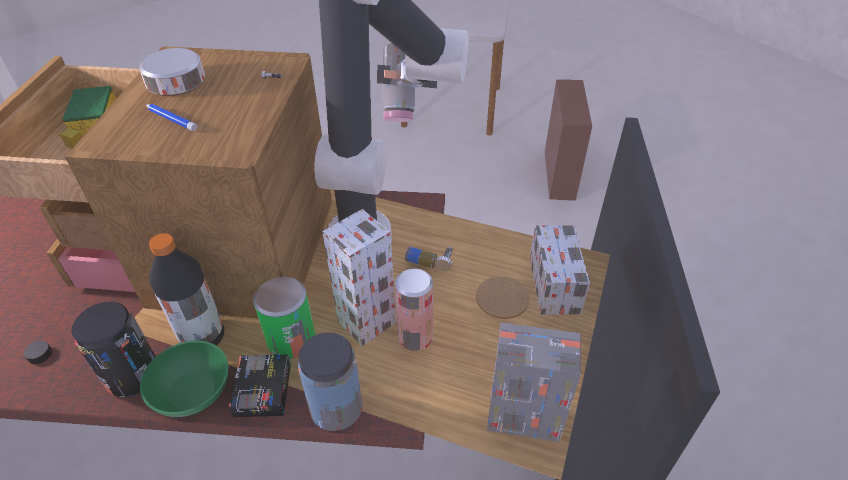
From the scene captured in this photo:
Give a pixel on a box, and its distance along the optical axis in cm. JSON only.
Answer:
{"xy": [558, 270], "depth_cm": 93.1}

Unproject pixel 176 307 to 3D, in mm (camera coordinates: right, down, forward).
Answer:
(-345, 94, 843)

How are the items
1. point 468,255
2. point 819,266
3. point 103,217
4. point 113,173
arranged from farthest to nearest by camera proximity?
point 819,266 → point 468,255 → point 103,217 → point 113,173

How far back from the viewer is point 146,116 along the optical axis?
834 mm

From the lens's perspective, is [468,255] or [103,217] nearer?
[103,217]

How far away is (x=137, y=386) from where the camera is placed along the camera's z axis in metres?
0.857

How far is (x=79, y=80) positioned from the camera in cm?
100.8

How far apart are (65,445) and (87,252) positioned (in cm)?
90.9

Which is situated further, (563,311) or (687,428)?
(563,311)

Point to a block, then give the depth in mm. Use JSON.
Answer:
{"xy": [71, 137], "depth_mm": 923}

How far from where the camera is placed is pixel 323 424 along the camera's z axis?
0.813 meters

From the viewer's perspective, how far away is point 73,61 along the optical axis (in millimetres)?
3137

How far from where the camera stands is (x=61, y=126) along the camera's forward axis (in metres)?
0.985

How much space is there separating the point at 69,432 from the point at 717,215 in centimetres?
224.0

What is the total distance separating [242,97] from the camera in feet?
2.846

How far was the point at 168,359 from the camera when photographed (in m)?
0.881

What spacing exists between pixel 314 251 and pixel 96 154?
392 millimetres

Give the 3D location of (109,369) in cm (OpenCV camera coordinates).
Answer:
(-42.3, 17.4, 81.4)

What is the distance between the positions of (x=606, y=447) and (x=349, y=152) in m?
0.673
